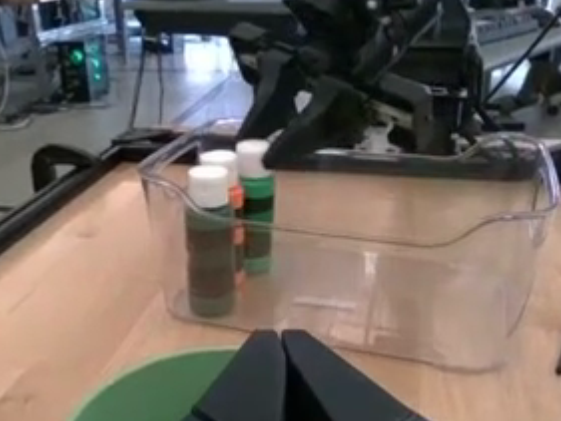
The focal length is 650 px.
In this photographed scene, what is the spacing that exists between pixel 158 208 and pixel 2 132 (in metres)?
4.108

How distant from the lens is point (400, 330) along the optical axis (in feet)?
1.320

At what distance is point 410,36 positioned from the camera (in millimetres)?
512

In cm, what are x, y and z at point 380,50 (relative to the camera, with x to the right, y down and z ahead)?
(7.1, -11.5, 48.4)

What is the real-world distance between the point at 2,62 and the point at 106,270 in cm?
422.7

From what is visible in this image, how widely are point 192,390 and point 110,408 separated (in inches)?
1.09

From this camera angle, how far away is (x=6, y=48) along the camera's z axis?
4268 millimetres

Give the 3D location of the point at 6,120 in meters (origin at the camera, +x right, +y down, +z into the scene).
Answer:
(-1.903, -0.626, 4.349)

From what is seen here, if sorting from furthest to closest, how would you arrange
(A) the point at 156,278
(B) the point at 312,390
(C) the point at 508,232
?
1. (A) the point at 156,278
2. (C) the point at 508,232
3. (B) the point at 312,390

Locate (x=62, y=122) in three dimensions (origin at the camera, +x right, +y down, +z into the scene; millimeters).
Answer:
(-1480, -596, 4288)

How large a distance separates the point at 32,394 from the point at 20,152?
11.864ft

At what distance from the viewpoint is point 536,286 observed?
1.655 ft

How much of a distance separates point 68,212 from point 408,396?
1.308ft

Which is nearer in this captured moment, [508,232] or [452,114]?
[508,232]

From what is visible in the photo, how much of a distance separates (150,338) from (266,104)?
19.7 centimetres

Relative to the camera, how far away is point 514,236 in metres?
0.365

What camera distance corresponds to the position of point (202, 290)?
43.1 cm

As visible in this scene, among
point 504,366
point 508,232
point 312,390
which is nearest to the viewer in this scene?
point 312,390

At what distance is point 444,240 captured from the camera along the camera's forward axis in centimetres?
37.9

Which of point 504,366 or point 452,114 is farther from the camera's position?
point 452,114

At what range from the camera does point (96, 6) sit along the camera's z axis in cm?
454.9

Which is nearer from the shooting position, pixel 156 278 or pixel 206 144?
pixel 156 278

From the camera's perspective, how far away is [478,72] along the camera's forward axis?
0.691 meters
